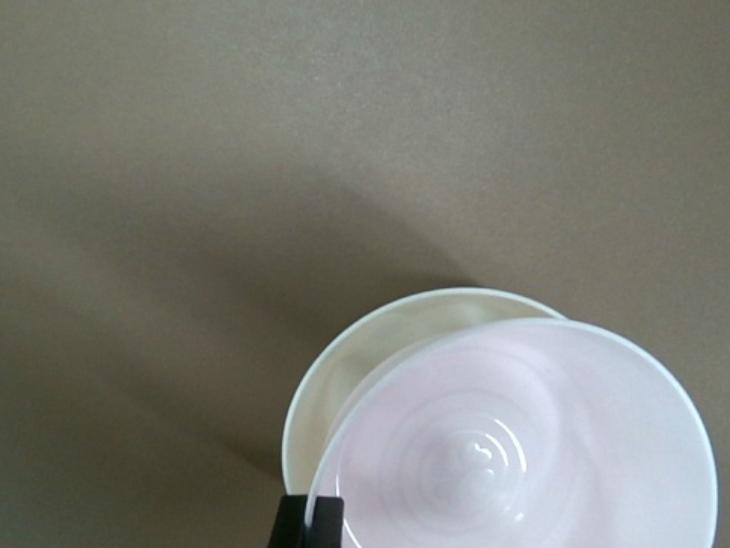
Input: the point at (528, 346) vs the point at (103, 450), which is further away
Output: The point at (103, 450)
Input: At what distance from the camera does the white bowl @ (338, 381) appear? Report lengths in mm.
Output: 229 millimeters
Input: Between the point at (448, 462) and the white bowl @ (338, 381), what's the distance? Report lengths in mm.
Output: 52 millimeters
Input: For this image, determine the depth of the point at (448, 462). Report lengths in mm.
Output: 211 millimeters
Input: Taking depth into account, what's the distance between the point at (528, 346) and the point at (306, 286)? Report lengths in mm.
Output: 90 millimeters
